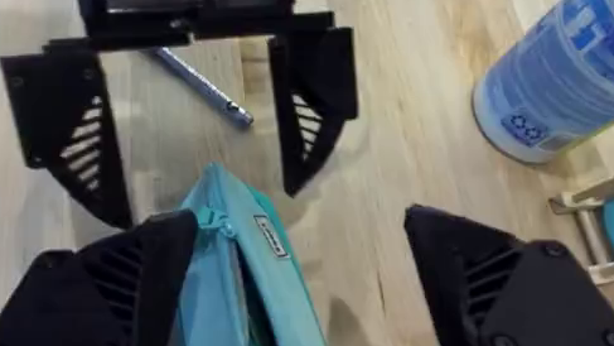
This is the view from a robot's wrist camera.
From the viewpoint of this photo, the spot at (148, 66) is thirty-eight centimetres away.
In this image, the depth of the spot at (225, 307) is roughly twenty-four centimetres.
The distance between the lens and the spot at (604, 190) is forty centimetres.
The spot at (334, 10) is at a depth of forty-six centimetres.
